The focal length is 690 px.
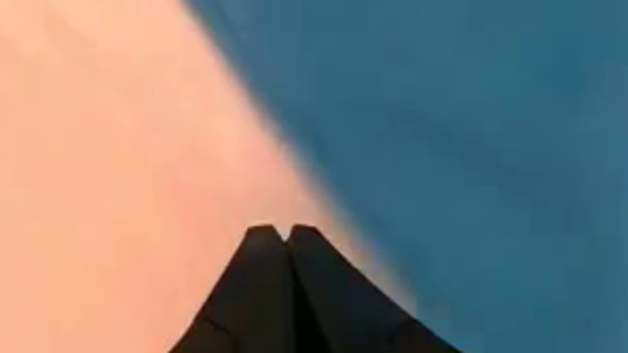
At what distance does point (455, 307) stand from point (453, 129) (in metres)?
0.04

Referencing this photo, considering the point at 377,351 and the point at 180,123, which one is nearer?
the point at 377,351

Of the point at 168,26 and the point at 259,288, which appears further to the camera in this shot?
the point at 168,26

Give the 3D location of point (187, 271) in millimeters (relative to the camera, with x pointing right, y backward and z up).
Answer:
(-32, -168, -23)

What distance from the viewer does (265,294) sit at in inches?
3.15

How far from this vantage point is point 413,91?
0.16 m

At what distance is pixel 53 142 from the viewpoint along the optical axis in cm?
17.1

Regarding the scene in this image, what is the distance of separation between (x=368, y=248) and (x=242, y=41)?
5.8 cm

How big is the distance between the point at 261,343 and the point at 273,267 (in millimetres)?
20

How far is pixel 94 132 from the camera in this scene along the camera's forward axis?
170mm

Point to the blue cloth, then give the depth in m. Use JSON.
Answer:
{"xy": [552, 15], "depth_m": 0.161}

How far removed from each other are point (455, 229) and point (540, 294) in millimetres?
23

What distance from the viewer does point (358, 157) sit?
0.539 ft

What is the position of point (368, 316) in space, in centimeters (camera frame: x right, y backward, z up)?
(0.6, -7.6, -1.5)

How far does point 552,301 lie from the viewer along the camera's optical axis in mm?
162

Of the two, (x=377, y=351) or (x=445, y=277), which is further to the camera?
(x=445, y=277)

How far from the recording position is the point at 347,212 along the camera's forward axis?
16.5cm

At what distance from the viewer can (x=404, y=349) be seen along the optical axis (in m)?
0.07
